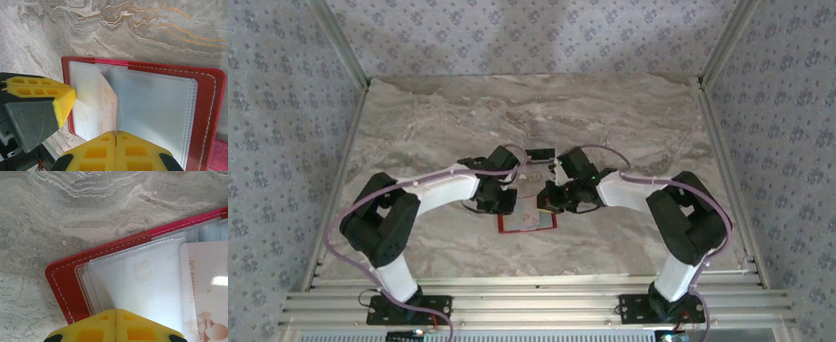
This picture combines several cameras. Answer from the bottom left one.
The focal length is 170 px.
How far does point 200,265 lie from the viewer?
9.0 centimetres

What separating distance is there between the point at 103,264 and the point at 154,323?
0.121ft

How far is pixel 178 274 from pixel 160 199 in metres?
0.042

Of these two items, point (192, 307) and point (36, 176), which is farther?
point (192, 307)

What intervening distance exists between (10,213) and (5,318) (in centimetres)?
5.7

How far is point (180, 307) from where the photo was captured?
9.9cm

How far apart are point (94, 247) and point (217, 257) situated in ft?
0.212

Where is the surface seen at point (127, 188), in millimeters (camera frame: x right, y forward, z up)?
(7, 82, 34)

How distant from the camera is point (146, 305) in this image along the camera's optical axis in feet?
0.314

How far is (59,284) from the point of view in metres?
0.086

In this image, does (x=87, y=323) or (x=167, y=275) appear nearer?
(x=87, y=323)

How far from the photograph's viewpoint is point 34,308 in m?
0.092

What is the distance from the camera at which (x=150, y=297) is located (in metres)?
0.095

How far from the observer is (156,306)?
97 mm

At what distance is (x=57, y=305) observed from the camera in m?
0.094

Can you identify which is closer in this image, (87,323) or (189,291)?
(87,323)

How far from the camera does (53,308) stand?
0.308 ft

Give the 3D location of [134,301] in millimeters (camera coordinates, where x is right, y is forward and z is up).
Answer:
(12, 94, -25)

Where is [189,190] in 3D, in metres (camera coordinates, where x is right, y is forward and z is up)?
(0.041, 0.088, 0.035)

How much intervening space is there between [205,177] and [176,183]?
17 millimetres

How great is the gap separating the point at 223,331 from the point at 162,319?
36 millimetres
